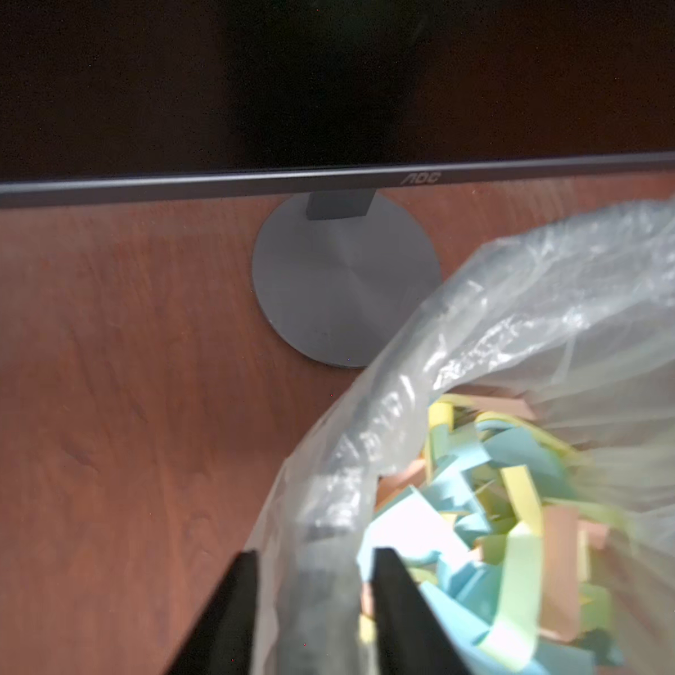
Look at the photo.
Q1. Before grasping the pale yellow sticky note at pixel [523, 495], should you move the gripper right? Return a boolean.
A1. True

Q2. How far is it, along the gripper's heading, from the fingertips to the pale yellow sticky note at pixel [523, 495]?
A2. ~3 in

